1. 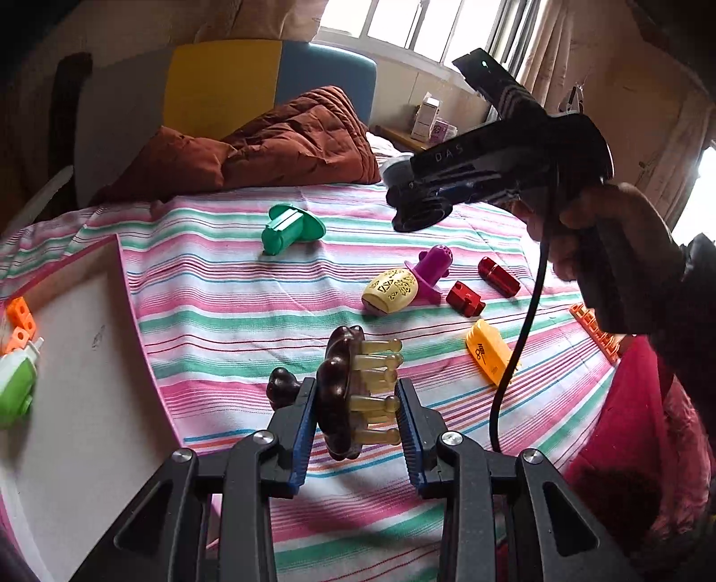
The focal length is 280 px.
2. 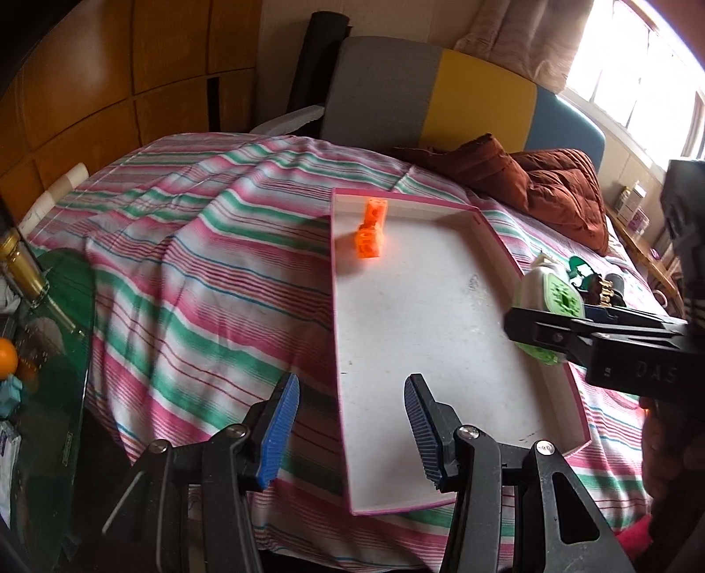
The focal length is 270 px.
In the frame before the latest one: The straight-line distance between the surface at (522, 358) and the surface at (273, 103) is 97.0 centimeters.
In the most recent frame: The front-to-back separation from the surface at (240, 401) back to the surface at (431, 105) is 56.7 centimeters.
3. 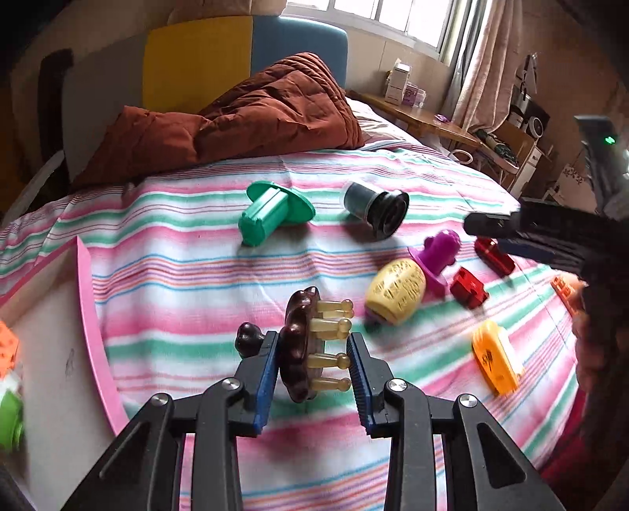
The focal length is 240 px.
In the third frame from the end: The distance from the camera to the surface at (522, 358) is 27.0 centimeters.
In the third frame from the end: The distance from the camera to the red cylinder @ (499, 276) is 35.8 centimeters.
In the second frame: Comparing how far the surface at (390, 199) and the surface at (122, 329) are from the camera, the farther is the surface at (390, 199).
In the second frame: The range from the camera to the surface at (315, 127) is 88.3 centimeters.
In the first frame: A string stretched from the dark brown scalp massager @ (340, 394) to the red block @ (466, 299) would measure 24.2 centimeters.
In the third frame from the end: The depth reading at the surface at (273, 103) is 68.2 centimeters.
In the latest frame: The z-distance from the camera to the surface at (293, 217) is 23.5 centimeters.
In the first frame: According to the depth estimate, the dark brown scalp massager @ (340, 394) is 10.2 centimeters from the camera.
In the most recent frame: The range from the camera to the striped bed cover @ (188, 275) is 18.3 centimeters.
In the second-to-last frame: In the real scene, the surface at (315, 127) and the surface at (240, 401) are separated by 105.8 centimeters, point to point.
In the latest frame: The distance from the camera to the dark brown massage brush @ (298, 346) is 10.2 centimeters.
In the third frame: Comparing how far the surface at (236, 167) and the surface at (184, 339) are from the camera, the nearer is the surface at (184, 339).
